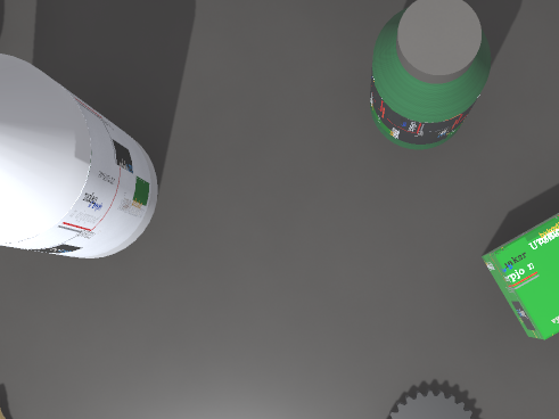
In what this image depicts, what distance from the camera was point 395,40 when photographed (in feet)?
1.143

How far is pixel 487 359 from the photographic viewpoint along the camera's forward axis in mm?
427

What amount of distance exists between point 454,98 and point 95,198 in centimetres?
14.2

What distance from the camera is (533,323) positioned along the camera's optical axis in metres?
0.394

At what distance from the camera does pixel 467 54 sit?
329 millimetres

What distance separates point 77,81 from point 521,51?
0.708ft

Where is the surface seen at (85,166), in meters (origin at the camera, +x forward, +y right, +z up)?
(0.331, -0.069, 0.015)

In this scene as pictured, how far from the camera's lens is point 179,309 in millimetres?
441

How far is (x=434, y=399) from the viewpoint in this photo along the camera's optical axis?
16.41 inches

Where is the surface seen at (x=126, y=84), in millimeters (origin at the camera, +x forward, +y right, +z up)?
(454, -74, 61)

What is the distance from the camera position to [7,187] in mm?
299

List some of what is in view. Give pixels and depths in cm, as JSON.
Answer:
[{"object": "bottle", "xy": [428, 71], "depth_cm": 32.9}]

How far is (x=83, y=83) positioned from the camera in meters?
0.456

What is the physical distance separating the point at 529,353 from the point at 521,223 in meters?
0.060
